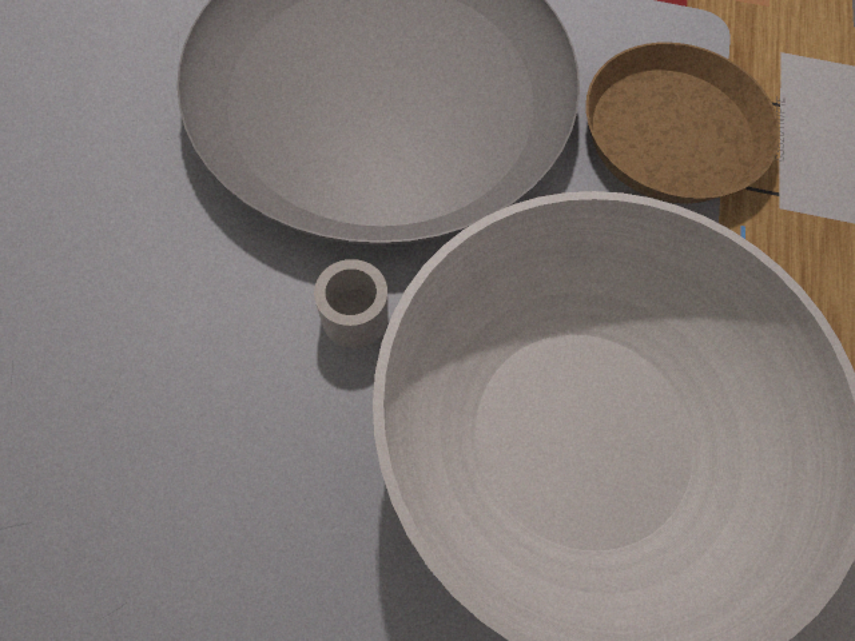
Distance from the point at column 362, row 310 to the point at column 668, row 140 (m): 0.193
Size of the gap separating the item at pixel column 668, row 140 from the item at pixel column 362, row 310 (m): 0.135
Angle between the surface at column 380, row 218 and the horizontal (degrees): 0
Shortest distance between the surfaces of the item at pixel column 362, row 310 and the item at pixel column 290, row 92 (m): 0.012
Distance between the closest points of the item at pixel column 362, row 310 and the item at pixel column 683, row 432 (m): 0.017
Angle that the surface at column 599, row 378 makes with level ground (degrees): 0
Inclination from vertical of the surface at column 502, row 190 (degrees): 57
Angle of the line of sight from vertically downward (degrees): 23
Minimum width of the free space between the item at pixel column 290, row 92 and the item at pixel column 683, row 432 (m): 0.023
